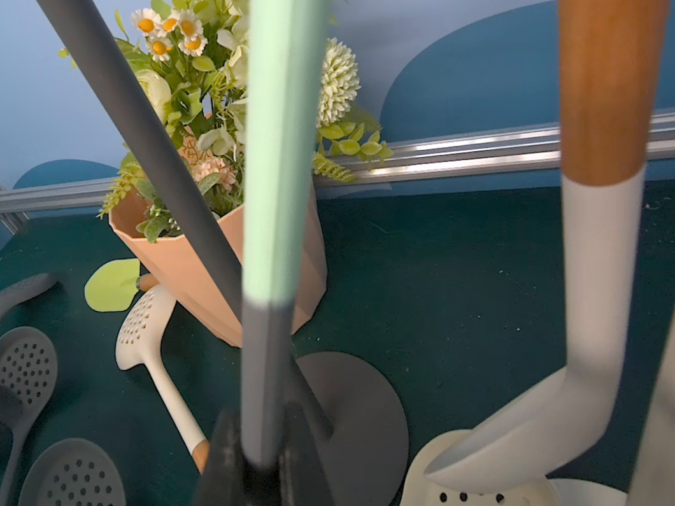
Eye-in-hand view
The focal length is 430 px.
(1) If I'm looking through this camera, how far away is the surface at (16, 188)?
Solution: Approximately 72.8 cm.
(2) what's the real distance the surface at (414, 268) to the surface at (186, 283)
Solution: roughly 24.1 cm
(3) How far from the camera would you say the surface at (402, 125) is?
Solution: That's 50.2 cm.
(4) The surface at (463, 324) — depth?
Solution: Somewhere near 43.7 cm.
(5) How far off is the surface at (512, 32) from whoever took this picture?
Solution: Roughly 41.7 cm from the viewpoint.
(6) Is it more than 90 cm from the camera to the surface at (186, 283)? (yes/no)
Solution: No.
